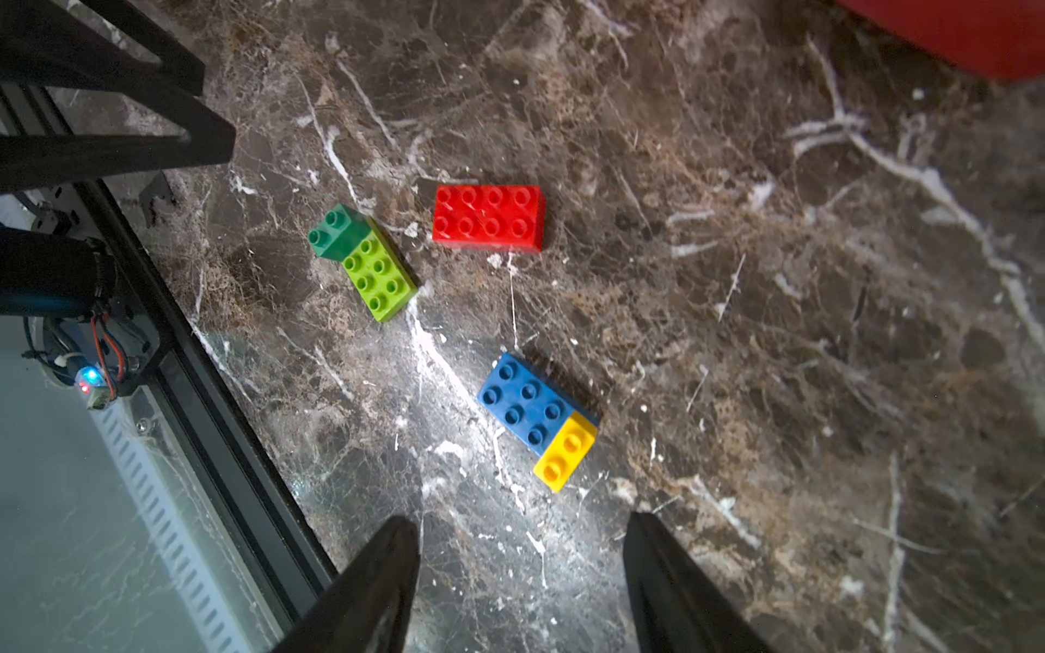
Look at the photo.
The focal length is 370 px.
1. If the photo were cut vertically halfway between the yellow brick @ [575, 438] and the lime-green brick @ [375, 270], would the yellow brick @ [575, 438] be on the right or left piece?
Right
2. If the robot grabbed the yellow brick @ [575, 438] when it meant to grab the lime-green brick @ [375, 270], did it err to the left or right?
Right
